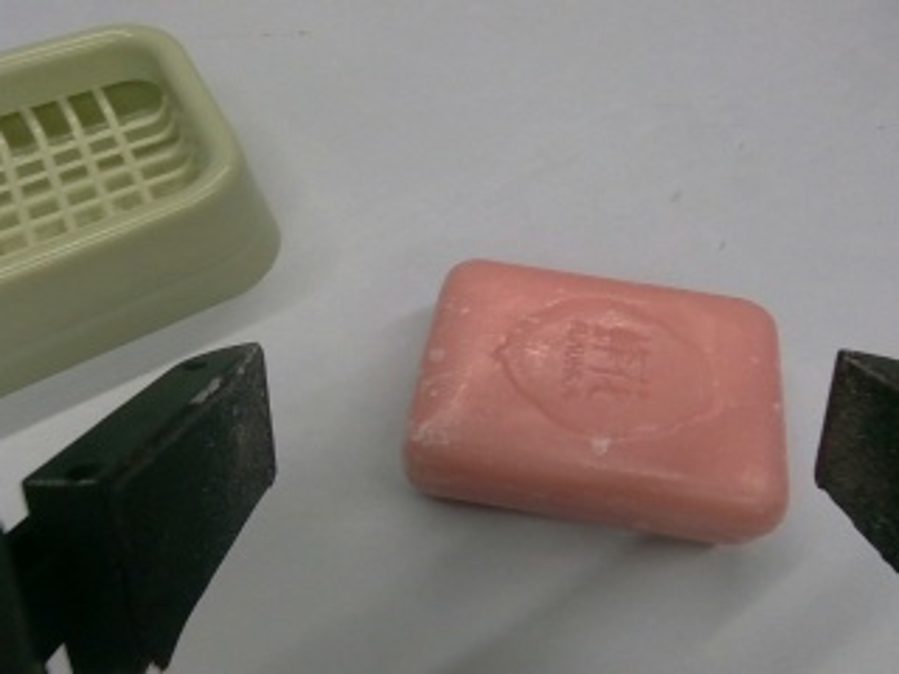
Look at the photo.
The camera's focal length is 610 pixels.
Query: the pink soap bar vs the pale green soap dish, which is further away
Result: The pale green soap dish, by depth.
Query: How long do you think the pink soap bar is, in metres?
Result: My estimate is 0.074 m.
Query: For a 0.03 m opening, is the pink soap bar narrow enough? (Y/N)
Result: N
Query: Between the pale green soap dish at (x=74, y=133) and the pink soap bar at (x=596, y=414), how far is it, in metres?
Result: Approximately 0.170 m.
